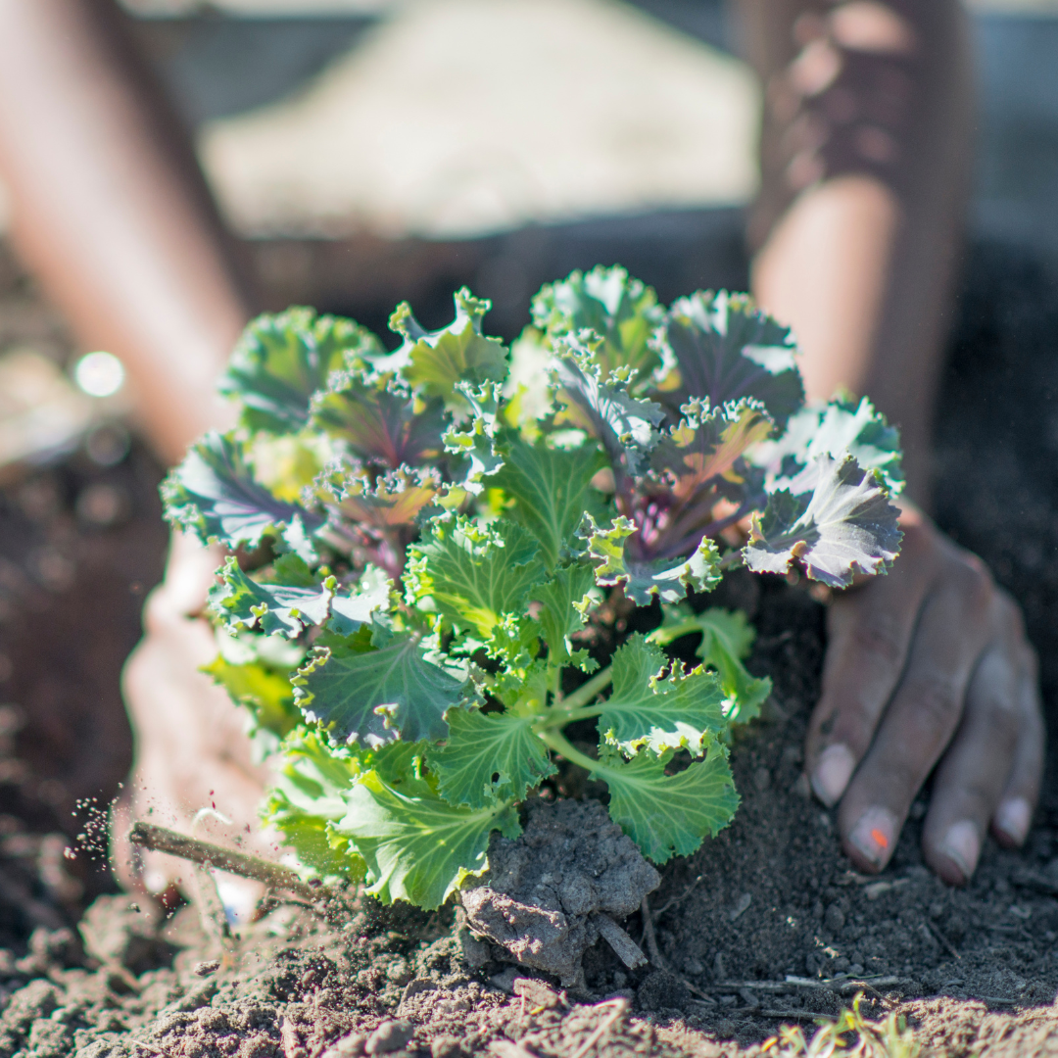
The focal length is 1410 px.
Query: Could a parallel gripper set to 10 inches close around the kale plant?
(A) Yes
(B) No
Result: (A) Yes
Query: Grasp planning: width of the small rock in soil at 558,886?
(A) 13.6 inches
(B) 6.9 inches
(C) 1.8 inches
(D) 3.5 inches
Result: (C) 1.8 inches
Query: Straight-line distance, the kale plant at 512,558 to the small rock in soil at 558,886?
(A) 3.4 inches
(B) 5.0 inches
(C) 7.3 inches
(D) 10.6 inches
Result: (A) 3.4 inches
